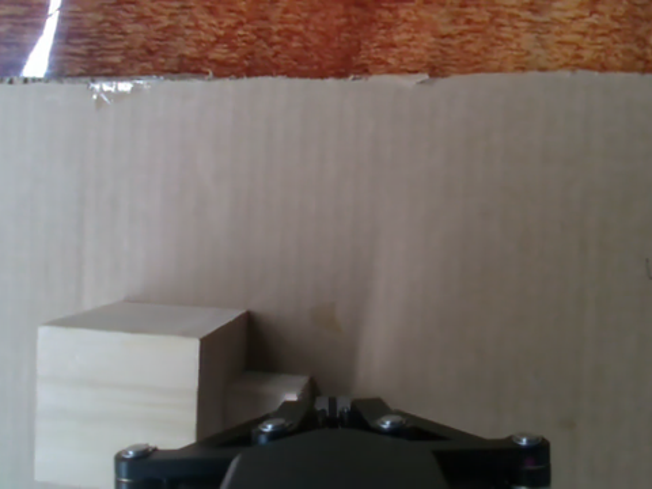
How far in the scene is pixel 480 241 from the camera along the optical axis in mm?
255

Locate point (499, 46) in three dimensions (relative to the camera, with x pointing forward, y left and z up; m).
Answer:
(0.257, -0.073, 0.083)

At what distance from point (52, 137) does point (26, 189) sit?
2.7 centimetres

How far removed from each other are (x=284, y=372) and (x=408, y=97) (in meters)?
0.131

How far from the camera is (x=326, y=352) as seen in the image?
0.266 m

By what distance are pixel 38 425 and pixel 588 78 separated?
0.249 m

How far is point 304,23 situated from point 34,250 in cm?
16.0

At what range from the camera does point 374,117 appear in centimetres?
26.2

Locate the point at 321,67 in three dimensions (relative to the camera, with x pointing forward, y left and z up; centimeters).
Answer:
(27.0, 0.2, 7.8)

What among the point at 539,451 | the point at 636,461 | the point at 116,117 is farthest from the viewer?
the point at 116,117

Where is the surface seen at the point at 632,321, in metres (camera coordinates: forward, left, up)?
(0.247, -0.124, -0.031)

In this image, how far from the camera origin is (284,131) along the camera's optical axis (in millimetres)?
268

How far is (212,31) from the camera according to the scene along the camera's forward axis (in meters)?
0.276

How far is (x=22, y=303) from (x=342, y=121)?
0.169m

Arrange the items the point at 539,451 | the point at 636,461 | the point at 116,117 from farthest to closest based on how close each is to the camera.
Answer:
the point at 116,117 → the point at 636,461 → the point at 539,451

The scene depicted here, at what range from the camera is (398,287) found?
26.1cm

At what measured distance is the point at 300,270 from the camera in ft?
0.877

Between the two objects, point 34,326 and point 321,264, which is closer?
point 321,264

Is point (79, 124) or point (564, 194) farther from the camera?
point (79, 124)

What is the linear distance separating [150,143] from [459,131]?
137 millimetres

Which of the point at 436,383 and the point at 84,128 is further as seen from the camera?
the point at 84,128

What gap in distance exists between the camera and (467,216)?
25.6 cm

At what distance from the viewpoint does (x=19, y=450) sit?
0.290m
